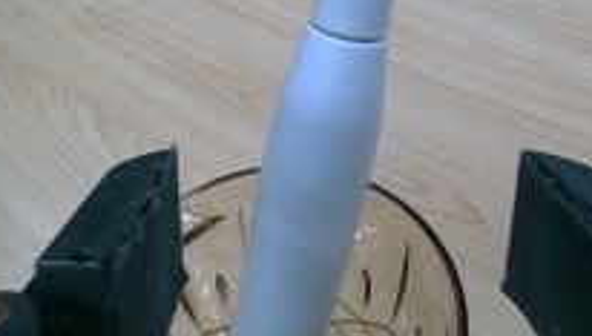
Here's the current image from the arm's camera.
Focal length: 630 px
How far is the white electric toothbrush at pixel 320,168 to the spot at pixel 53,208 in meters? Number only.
0.184
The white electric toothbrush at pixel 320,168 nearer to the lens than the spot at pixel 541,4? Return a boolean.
true
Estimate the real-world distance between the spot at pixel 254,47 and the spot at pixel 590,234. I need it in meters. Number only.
0.266
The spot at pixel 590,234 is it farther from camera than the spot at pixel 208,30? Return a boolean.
false
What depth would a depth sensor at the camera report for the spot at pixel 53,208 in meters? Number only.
0.272
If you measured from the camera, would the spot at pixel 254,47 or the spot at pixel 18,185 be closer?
spot at pixel 18,185
